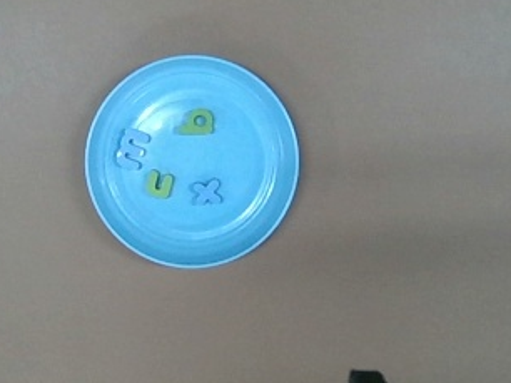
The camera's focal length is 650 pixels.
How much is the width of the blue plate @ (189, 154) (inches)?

Maybe 7.8 in.

